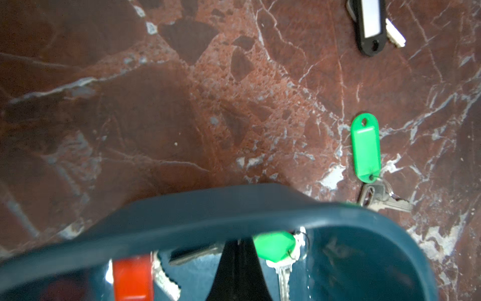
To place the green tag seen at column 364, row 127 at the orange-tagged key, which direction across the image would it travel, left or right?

left

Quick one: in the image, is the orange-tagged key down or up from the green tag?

down

